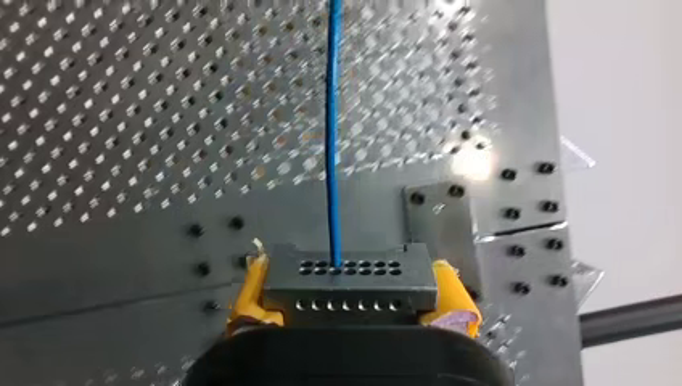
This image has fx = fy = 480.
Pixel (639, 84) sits 39.5 cm from the camera.
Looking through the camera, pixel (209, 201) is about 36.7 cm away.
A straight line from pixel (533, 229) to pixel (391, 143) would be 13.1 cm long.
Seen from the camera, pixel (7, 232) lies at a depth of 36.4 cm.
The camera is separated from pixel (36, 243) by 36.4 cm.
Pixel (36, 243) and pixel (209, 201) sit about 13.2 cm from each other.
